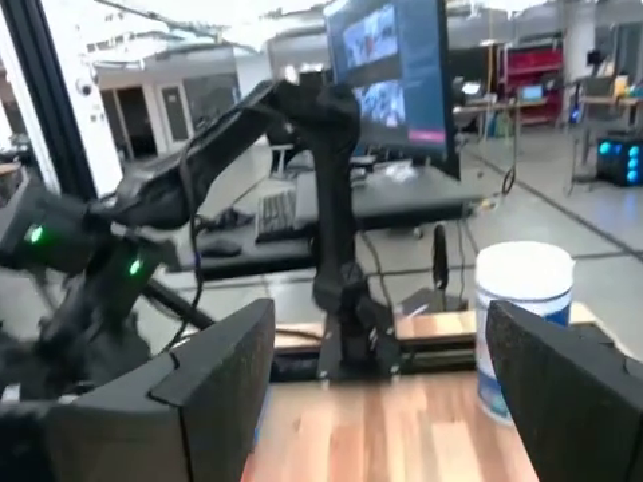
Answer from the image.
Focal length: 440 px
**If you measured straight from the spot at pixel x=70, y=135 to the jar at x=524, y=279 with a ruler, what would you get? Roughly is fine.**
I'd say 59 cm.

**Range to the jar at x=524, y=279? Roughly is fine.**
It's 46 cm away.

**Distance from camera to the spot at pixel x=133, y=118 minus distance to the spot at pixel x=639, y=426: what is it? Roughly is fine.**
About 472 cm further away.

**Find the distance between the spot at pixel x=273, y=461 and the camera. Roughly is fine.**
I'd say 53 cm.

